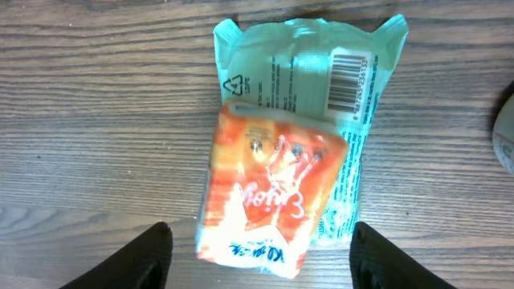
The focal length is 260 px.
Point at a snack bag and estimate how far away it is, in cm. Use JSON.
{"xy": [279, 155], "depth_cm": 9.9}
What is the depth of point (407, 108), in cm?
12.9
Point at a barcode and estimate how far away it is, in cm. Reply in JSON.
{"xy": [347, 75], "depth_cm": 10.8}
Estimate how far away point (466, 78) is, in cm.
11.7
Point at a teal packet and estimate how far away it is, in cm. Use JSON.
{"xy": [303, 67], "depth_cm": 10.9}
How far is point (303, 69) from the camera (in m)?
0.110
